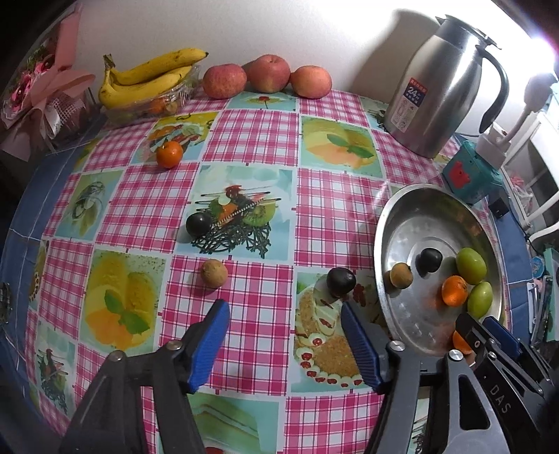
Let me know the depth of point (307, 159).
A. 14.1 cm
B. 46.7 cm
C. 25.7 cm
C. 25.7 cm
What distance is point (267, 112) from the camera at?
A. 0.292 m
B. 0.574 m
A. 0.292 m
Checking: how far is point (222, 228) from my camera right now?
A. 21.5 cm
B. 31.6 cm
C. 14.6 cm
A. 21.5 cm
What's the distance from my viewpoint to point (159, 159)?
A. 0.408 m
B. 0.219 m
B. 0.219 m
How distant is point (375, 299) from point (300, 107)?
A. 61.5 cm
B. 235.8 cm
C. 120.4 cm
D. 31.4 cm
D. 31.4 cm
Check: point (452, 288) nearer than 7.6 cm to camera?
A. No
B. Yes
A. No
